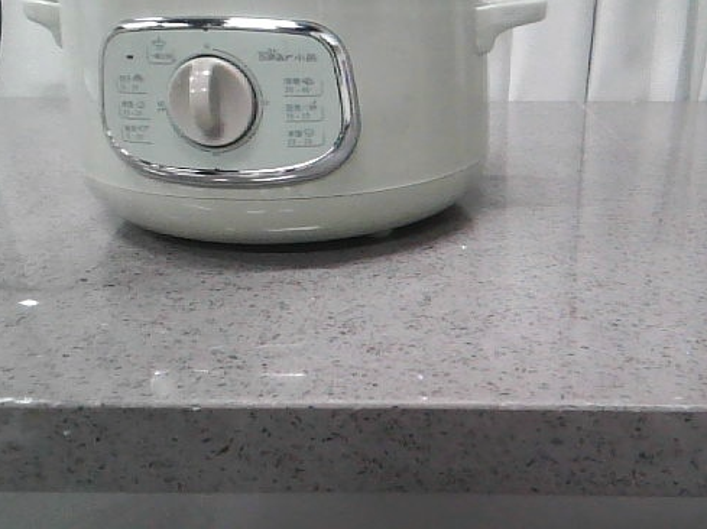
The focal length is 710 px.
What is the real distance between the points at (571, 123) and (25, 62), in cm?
64.2
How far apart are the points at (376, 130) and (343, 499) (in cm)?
17.3
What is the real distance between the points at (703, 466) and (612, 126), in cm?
64.7
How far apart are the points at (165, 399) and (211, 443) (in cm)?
2.3
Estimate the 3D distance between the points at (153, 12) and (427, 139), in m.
0.139
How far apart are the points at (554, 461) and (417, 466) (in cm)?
5.0
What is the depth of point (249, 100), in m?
0.316
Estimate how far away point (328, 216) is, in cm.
35.1
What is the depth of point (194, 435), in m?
0.256
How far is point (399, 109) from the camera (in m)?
0.350
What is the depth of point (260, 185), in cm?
33.9
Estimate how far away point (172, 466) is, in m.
0.262
